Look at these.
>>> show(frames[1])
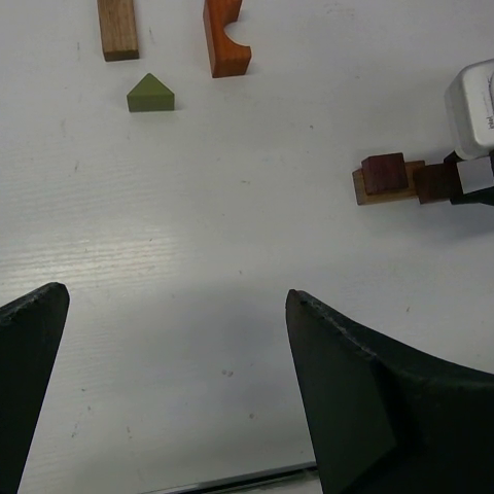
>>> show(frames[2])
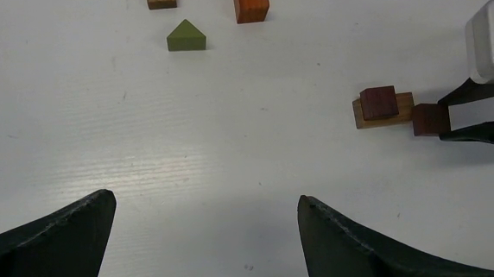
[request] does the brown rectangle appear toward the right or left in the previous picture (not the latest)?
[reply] Left.
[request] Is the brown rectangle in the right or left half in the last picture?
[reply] Right.
